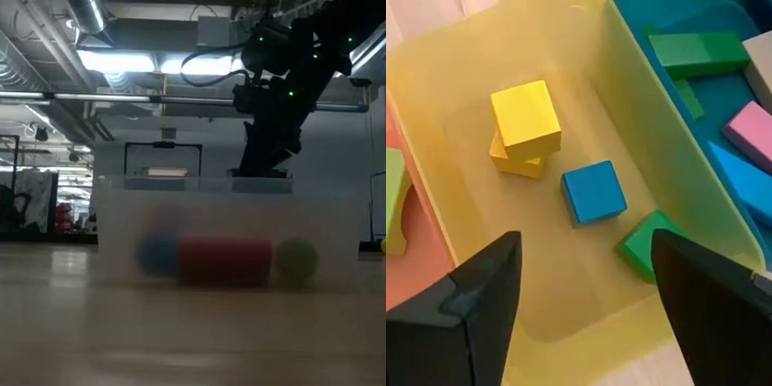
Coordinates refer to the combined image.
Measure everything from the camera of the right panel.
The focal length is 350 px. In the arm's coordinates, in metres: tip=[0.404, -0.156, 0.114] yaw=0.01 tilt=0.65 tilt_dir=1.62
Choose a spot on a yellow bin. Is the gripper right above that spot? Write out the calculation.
Yellow bin: at (531, 279)
Where the gripper would land: (573, 274)
Error right in the picture ≈ -0.026 m
Error up in the picture ≈ -0.003 m
Picture right, in the arm's axes = (cos(yaw), sin(yaw)) = (cos(0.01), sin(0.01)) = (1.000, 0.010)
Picture up, in the arm's axes = (-sin(yaw), cos(yaw)) = (-0.010, 1.000)
Move = error right × picture right + error up × picture up = -0.026 × (1.000, 0.010) + (-0.003) × (-0.010, 1.000) = (-0.026, -0.003) m
New position = tip + move = (0.404, -0.156) + (-0.026, -0.003) = (0.378, -0.159) m
Length of the move = √((-0.026)² + (-0.003)²) = 0.026 m
Lined up (within 0.02 m)? 0.026 ≥ 0.02, so no
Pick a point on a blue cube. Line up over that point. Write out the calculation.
Blue cube: at (592, 193)
Where the gripper would land: (573, 274)
Error right in the picture ≈ 0.009 m
Error up in the picture ≈ 0.042 m
Picture right, in the arm's axes = (cos(yaw), sin(yaw)) = (cos(0.01), sin(0.01)) = (1.000, 0.010)
Picture up, in the arm's axes = (-sin(yaw), cos(yaw)) = (-0.010, 1.000)
Move = error right × picture right + error up × picture up = 0.009 × (1.000, 0.010) + 0.042 × (-0.010, 1.000) = (0.009, 0.042) m
New position = tip + move = (0.404, -0.156) + (0.009, 0.042) = (0.413, -0.114) m
Length of the move = √(0.009² + 0.042²) = 0.043 m
Lined up before the move (within 0.02 m)? 0.043 ≥ 0.02, so no
